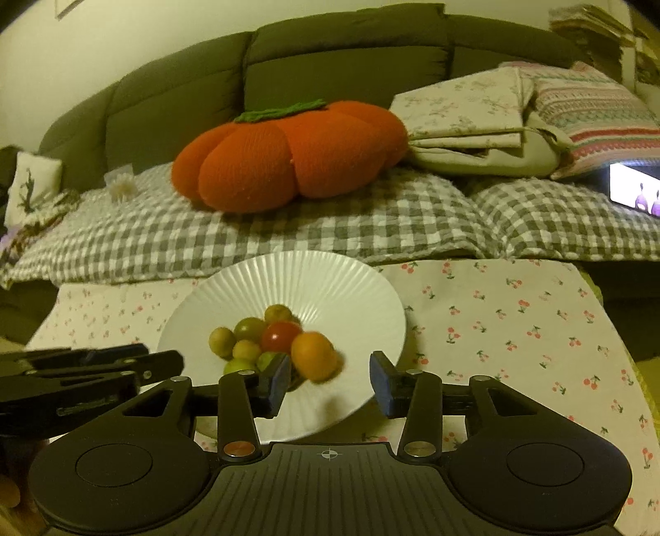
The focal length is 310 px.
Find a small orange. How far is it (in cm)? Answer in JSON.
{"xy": [314, 358], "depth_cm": 21.5}
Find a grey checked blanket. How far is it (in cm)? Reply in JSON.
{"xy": [411, 215], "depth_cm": 36.2}
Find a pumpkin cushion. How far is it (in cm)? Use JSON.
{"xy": [251, 164], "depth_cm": 32.7}
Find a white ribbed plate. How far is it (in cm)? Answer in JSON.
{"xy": [340, 298], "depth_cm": 28.7}
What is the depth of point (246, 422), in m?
0.07
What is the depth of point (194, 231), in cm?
38.6
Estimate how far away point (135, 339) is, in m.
0.30
